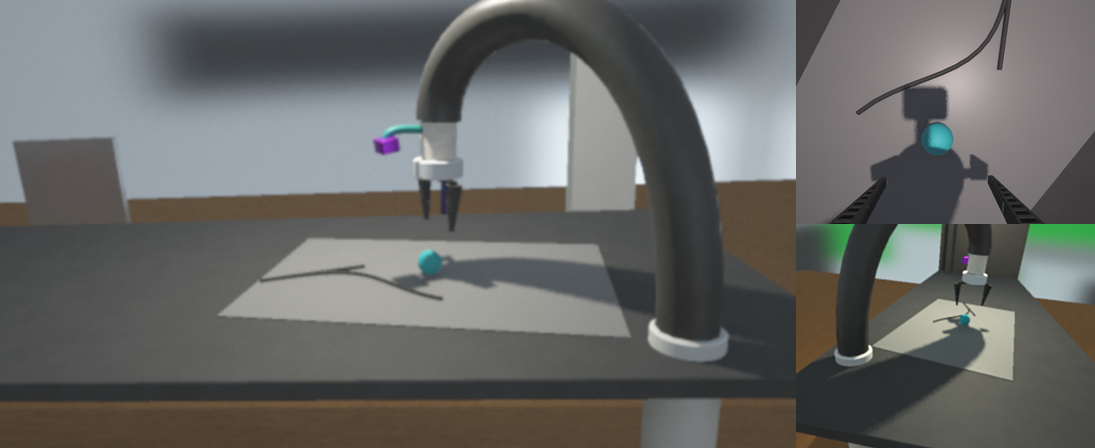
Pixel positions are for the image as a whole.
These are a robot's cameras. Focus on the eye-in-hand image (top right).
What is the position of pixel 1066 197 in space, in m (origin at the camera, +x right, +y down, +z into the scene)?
(0.191, 0.135, 0.241)

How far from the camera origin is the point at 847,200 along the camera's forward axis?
238mm

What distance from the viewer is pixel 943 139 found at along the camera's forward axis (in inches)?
7.20

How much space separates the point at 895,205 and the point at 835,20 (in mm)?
285

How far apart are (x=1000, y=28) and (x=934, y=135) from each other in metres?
0.17

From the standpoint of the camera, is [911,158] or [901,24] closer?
[901,24]

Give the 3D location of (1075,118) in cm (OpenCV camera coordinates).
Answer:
(18.9, 0.9, 22.1)

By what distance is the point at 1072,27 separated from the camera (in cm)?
20.4

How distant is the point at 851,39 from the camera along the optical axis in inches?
8.03

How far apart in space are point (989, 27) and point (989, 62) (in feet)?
0.15

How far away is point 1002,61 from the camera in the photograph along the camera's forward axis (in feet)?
0.67

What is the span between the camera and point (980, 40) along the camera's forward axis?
20.5 cm

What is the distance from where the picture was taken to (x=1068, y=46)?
20.7cm

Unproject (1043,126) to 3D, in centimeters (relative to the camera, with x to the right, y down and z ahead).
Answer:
(14.3, 2.2, 22.3)

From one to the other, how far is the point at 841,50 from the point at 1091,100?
36.1cm

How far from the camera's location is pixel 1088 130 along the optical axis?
0.735ft

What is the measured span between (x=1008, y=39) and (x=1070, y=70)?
0.10m

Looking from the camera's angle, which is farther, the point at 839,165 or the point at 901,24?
the point at 839,165

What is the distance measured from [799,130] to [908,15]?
23.1 centimetres

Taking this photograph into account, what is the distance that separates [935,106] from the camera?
0.22 metres
